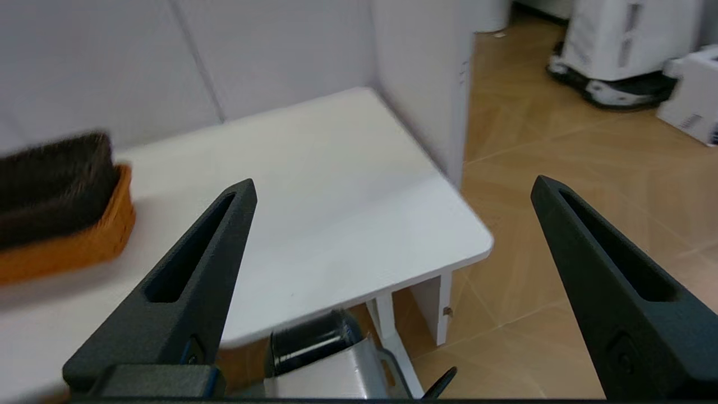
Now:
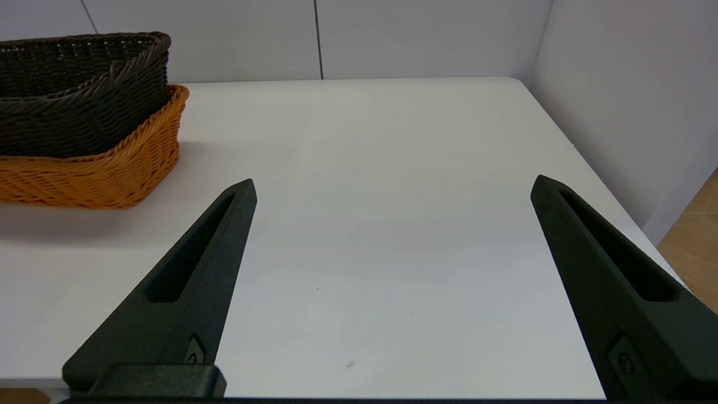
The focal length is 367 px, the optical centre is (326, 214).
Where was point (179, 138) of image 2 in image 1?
[132, 200]
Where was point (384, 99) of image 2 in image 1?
[274, 126]
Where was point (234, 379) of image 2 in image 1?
hidden
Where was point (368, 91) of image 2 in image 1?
[261, 121]
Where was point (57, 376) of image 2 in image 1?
hidden
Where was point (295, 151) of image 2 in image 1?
[218, 187]
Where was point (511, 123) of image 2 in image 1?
[365, 122]
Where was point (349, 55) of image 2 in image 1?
[239, 97]
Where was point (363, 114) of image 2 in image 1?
[260, 143]
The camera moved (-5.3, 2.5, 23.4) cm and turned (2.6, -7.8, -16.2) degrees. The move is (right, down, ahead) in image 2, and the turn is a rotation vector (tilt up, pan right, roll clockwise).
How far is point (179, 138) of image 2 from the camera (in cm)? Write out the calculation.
Match in image 1: (132, 200)
Lens distortion: too large to triangulate
Depth ≈ 57.2 cm
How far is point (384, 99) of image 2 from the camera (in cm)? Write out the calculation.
Match in image 1: (274, 126)
Lens distortion: small
Without the rotation = (274, 126) rotated by (-2.6, 7.8, 16.2) degrees = (348, 140)
Parallax in y = 140 - 99 = 41 px
Pixels from centre = 140 - 214 = -74 px
Depth = (focal length * move down - pixels from centre * move ahead) / parallax = (367 * 2.5 - (-74) * 23.4) / 41 = (917.5 - (-1731.6)) / 41 = 2649.1 / 41 = 64.6 cm
